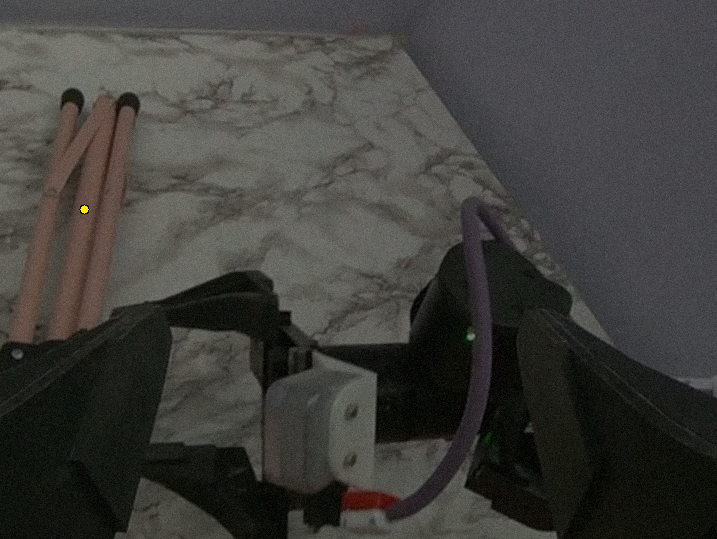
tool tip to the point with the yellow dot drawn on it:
41 cm
